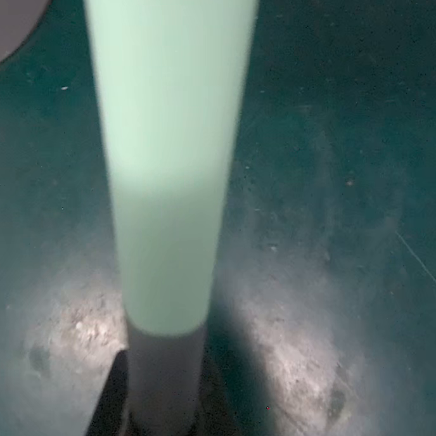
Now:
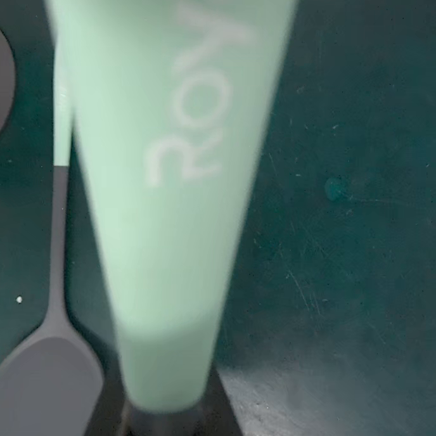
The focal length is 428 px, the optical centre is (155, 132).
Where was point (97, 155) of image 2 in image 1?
moved
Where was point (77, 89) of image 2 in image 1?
moved
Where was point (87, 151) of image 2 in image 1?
moved
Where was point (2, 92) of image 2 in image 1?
out of view
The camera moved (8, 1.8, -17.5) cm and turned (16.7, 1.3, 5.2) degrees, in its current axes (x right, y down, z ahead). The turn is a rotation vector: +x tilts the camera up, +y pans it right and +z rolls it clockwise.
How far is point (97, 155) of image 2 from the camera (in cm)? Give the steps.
In image 1: it moved, so can't triangulate
Depth by eye ≈ 4.8 cm
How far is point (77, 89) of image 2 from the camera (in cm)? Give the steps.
In image 1: it moved, so can't triangulate
Depth by eye ≈ 4.7 cm
